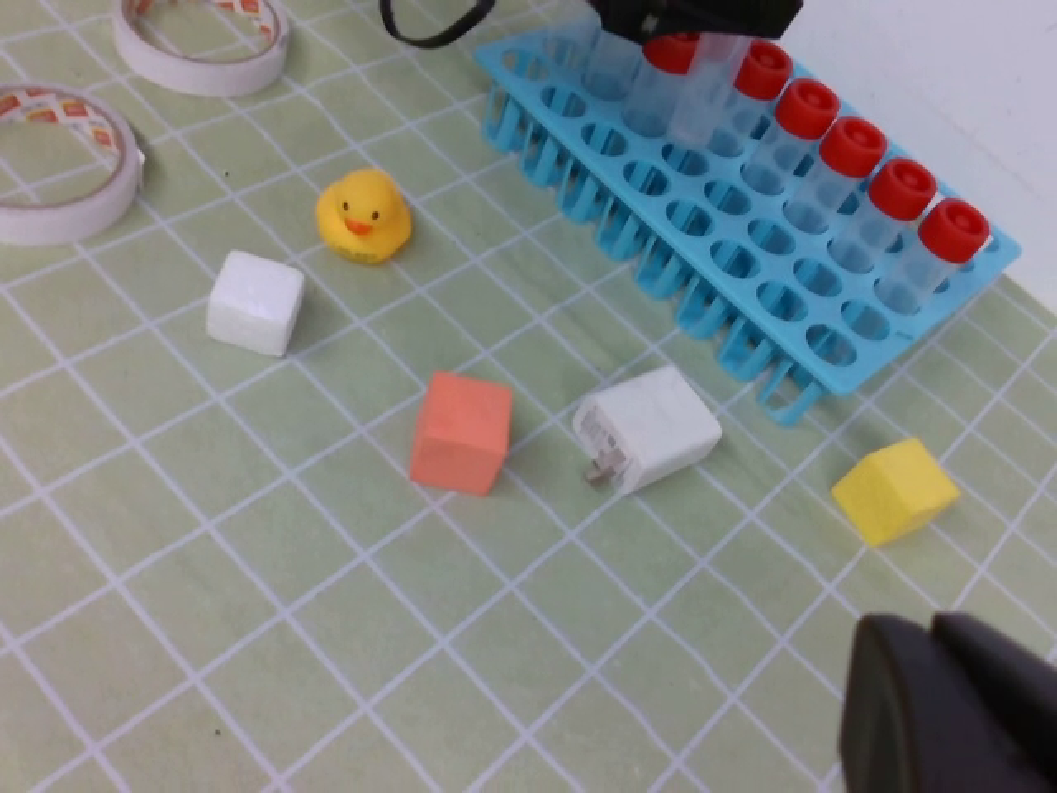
How much jaw opening does the yellow cube require?
Options: 0.07 m | 0.05 m
0.05 m
Find the distance between the yellow cube and the camera.
Options: 0.49 m | 0.25 m
0.49 m
